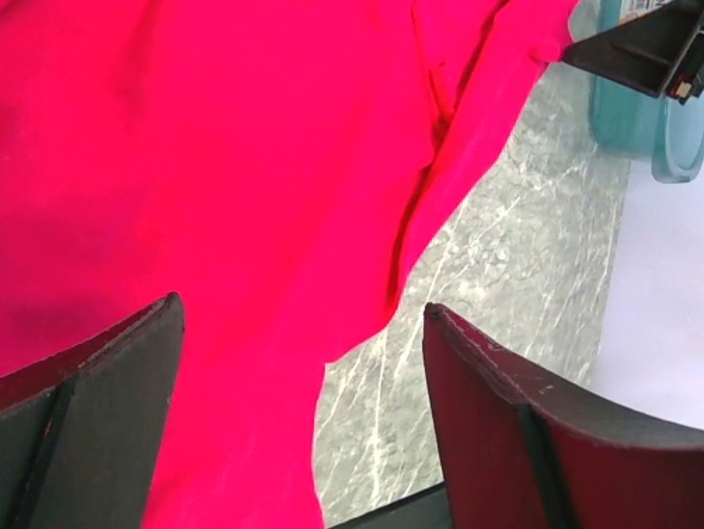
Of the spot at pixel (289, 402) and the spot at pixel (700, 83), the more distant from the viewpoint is the spot at pixel (700, 83).
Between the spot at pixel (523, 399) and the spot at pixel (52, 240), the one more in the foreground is the spot at pixel (523, 399).
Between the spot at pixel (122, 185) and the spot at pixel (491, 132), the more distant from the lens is the spot at pixel (491, 132).
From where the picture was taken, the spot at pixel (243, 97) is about 265 mm away.
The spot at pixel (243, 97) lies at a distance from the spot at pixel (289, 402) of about 174 mm.
